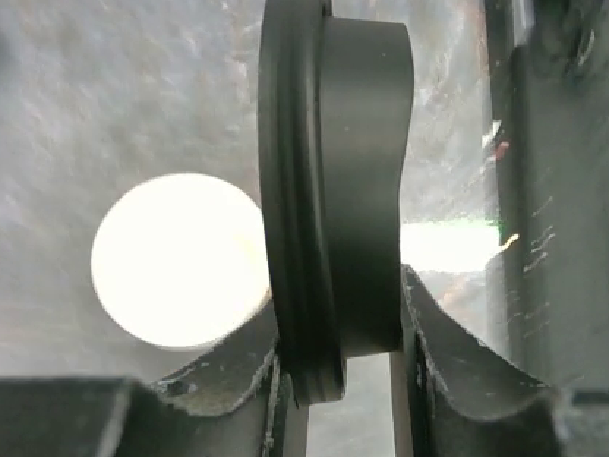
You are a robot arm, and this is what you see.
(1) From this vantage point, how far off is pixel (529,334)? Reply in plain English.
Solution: Approximately 37.0 cm.
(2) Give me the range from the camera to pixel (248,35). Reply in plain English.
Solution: 42.8 cm from the camera.
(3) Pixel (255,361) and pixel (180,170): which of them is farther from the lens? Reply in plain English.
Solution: Pixel (180,170) is the farther one.
